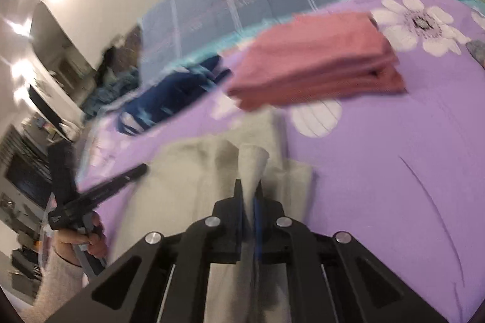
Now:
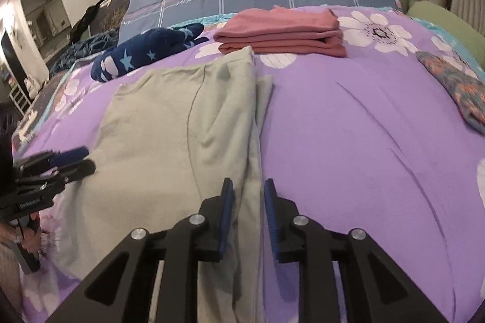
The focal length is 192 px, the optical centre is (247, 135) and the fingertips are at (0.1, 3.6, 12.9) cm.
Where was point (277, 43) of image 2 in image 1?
[311, 87]
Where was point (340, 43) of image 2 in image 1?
[395, 71]
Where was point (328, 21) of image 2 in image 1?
[373, 39]
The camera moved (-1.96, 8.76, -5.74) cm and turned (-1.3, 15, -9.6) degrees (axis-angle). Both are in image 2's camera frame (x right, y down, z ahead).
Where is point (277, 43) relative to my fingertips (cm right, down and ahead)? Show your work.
Same point in image 1: (311, 87)
Lens distortion: too large to triangulate
Estimated depth ≈ 24.9 cm
Right of the camera ≈ 4.4 cm
Down from the camera ≈ -13.2 cm
Offset = (right, down, depth) − fingertips = (4.4, -13.2, 24.9) − (0.1, 3.6, 12.9) = (4.3, -16.8, 12.0) cm
Is that point where the fingertips would close? no
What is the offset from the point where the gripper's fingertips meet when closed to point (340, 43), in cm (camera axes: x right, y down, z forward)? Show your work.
Same point in image 1: (395, 71)
Lens distortion: too large to triangulate
Estimated depth ≈ 22.7 cm
Right of the camera ≈ 13.4 cm
Down from the camera ≈ -13.2 cm
Offset = (right, down, depth) − fingertips = (13.4, -13.2, 22.7) − (0.1, 3.6, 12.9) = (13.3, -16.8, 9.8) cm
Is that point where the fingertips would close? no
